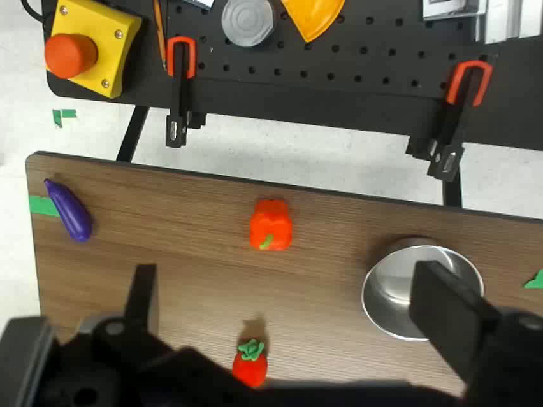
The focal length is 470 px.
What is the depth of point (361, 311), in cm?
58.3
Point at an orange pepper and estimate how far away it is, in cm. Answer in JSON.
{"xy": [270, 224], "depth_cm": 49.0}
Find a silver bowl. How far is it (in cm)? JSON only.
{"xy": [375, 299], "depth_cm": 55.9}
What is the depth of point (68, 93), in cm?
53.4
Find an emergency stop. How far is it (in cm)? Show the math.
Pixel: (94, 47)
Opposite edges: (49, 35), (127, 56)
Span in the image = √((127 - 49)² + (56 - 35)²) = 81 px
Real span ≈ 7.2 cm
Depth = focal length × real span / span in the image = 470 × 7.2 / 81 = 41.8 cm
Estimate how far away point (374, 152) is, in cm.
117.5
